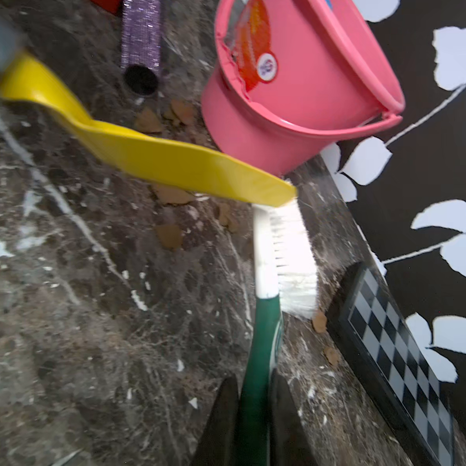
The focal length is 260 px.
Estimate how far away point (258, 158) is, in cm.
32.7
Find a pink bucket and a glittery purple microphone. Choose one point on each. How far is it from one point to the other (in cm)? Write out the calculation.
Pink bucket: pixel (306, 81), depth ≈ 24.4 cm
Glittery purple microphone: pixel (144, 67), depth ≈ 26.3 cm
Difference across the image ≈ 16.0 cm
Depth difference = 26.3 - 24.4 = 1.9 cm
Total distance = sqrt(difference across the image^2 + depth difference^2) = sqrt(16.0^2 + 1.9^2) = 16.1 cm
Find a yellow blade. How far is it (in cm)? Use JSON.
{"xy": [188, 166], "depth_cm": 7.8}
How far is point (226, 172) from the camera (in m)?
0.084
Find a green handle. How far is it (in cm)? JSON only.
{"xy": [251, 435], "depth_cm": 7.5}
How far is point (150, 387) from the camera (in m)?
0.192
